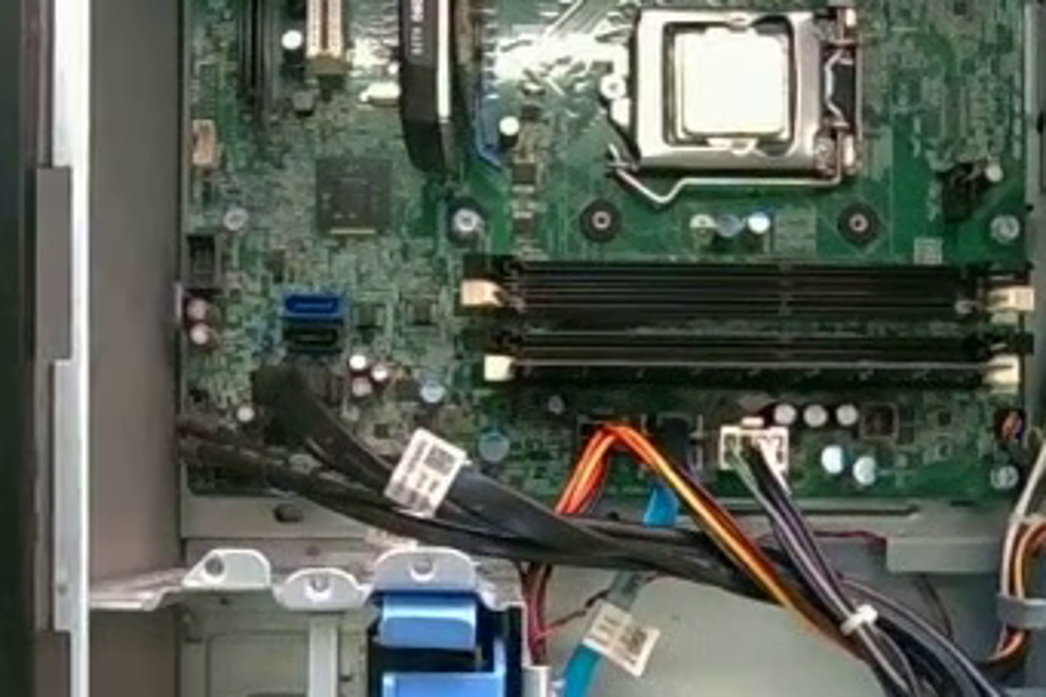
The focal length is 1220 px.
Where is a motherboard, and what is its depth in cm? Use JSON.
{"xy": [608, 96], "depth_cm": 35.1}
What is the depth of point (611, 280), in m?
0.34
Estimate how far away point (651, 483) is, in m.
0.35
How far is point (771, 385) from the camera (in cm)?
34.6
